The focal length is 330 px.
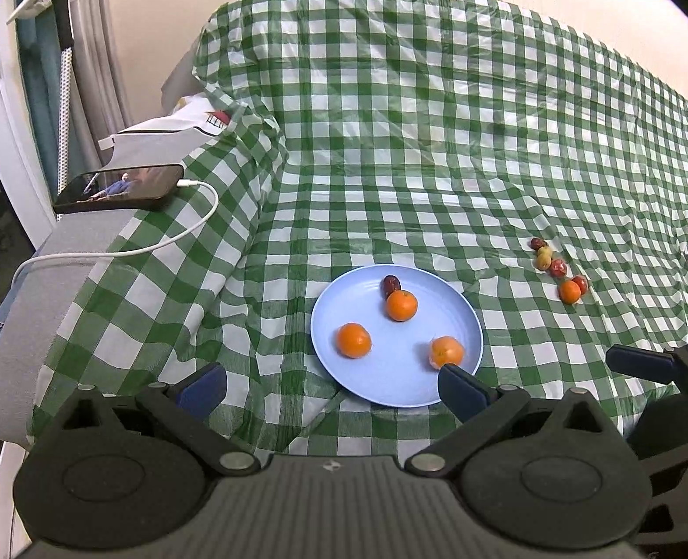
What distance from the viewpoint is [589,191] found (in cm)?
60.1

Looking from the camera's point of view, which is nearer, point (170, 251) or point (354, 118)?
point (170, 251)

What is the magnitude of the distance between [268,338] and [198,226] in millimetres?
149

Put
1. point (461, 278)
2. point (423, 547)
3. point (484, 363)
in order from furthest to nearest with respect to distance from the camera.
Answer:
point (461, 278) → point (484, 363) → point (423, 547)

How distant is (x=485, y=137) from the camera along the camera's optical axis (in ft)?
2.055

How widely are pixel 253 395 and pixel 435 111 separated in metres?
0.633

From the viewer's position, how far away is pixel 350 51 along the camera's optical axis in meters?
0.545

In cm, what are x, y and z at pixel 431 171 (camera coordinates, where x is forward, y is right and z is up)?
(62.9, 18.1, 22.3)

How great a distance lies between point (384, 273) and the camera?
16.99 inches

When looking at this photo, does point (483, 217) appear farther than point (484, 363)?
Yes

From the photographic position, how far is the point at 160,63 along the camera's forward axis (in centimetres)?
67.9

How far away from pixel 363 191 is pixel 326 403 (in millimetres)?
414

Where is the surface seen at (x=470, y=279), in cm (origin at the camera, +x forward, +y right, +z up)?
(45.2, 18.5, 0.0)

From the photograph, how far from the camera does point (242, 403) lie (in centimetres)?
26.0

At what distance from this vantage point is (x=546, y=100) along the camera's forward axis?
0.576 metres

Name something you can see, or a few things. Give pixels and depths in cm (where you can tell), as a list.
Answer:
- green checked cloth (432, 148): 62.8 cm
- light blue plate (375, 384): 32.9 cm
- white charging cable (125, 254)
- phone (121, 188): 28.8 cm
- dark red date-like fruit (390, 284): 41.4 cm

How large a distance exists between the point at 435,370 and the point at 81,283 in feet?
1.183

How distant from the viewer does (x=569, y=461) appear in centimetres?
4.9
